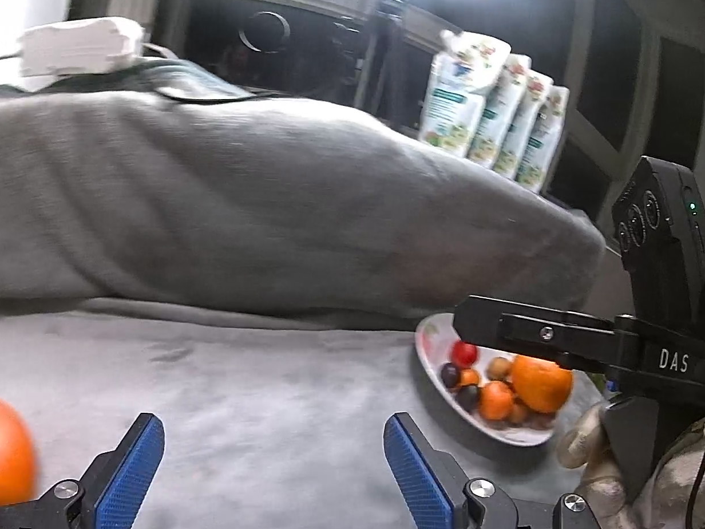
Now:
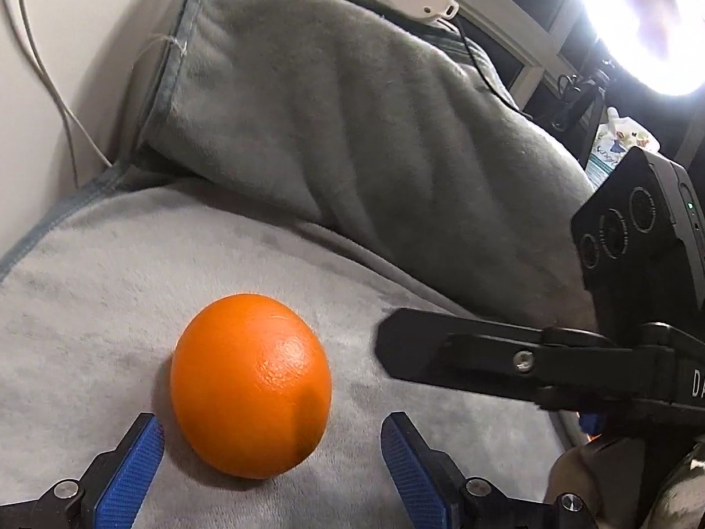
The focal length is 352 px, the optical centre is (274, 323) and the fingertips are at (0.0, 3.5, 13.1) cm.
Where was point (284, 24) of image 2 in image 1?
[1, 148]
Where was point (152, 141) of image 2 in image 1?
out of view
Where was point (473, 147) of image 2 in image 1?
[184, 168]
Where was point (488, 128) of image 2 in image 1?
[185, 142]
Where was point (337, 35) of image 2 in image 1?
[36, 136]
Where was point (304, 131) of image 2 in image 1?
[50, 227]
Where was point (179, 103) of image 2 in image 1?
out of view
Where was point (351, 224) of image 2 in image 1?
[122, 286]
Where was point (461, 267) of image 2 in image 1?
[243, 282]
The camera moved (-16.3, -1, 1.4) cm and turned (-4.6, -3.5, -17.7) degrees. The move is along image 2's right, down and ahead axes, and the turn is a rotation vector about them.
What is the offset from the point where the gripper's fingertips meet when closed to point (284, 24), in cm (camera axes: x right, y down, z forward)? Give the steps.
In image 1: (1, 148)
Lens distortion: too large to triangulate
Estimated depth: about 17.8 cm
Right of the camera: about 0.7 cm
Down from the camera: about -20.7 cm
From the fingertips = (right, down, depth) - fingertips = (0.7, -20.7, 17.8) - (0.0, 3.5, 13.1) = (0.7, -24.2, 4.7) cm
Between the fingers? no
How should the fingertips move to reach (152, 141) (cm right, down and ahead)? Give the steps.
In image 1: out of view, so can't triangulate
Estimated depth: about 20.6 cm
Right of the camera: about -8.3 cm
Down from the camera: about -12.4 cm
From the fingertips = (right, down, depth) - fingertips = (-8.3, -12.4, 20.6) - (0.0, 3.5, 13.1) = (-8.3, -15.9, 7.5) cm
Between the fingers? no
